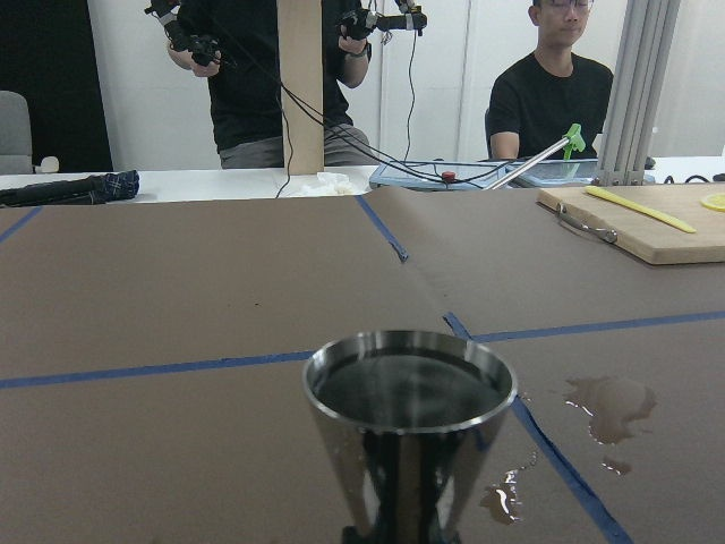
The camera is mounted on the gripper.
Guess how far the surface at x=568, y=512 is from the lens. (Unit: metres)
Roughly 0.236 m.
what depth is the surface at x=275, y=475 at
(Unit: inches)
Looks like 10.0 in.
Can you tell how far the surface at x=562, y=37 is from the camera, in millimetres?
Approximately 1714 mm.
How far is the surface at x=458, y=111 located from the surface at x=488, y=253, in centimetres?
Approximately 231.3 cm.
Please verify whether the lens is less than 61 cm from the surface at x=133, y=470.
Yep
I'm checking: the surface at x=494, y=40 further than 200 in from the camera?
Nope
